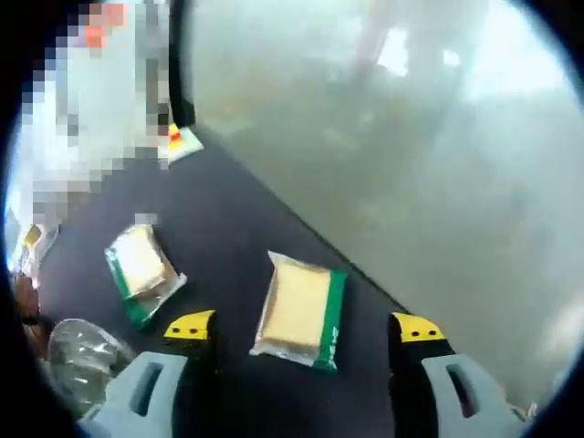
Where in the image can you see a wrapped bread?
(298, 310)
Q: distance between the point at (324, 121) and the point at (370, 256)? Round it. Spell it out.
Twenty centimetres.
